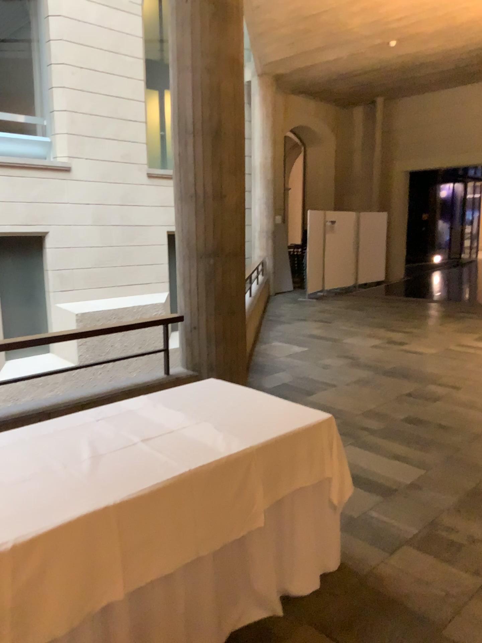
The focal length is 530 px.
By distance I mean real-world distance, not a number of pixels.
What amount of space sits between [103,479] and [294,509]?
0.85 m

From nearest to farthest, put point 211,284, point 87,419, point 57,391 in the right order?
point 87,419
point 57,391
point 211,284

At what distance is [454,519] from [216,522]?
63.6 inches

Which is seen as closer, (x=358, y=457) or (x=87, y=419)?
(x=87, y=419)

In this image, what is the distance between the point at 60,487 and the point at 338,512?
163cm

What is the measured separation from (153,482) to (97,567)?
304mm

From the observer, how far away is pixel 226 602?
6.67ft

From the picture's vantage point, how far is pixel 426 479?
3.36 metres

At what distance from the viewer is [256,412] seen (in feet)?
8.16

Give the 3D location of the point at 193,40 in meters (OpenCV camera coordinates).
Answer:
(-0.32, -1.88, 3.66)

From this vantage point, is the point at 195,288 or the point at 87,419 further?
the point at 195,288

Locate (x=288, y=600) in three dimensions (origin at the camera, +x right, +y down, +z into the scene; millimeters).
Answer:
(210, 1234, 2299)

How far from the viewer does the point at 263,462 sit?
2.11 metres

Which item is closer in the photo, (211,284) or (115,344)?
(115,344)

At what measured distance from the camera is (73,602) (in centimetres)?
155

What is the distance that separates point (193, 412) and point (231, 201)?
1826mm

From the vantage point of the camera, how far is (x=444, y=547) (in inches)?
104

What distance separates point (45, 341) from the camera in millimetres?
3229

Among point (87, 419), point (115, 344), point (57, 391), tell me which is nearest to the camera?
point (87, 419)

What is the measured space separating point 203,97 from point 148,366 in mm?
1943

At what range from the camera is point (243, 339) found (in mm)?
4379

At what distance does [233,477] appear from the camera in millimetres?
1995

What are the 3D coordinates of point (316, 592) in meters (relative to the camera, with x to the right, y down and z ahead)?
(0.34, 1.23, 2.35)
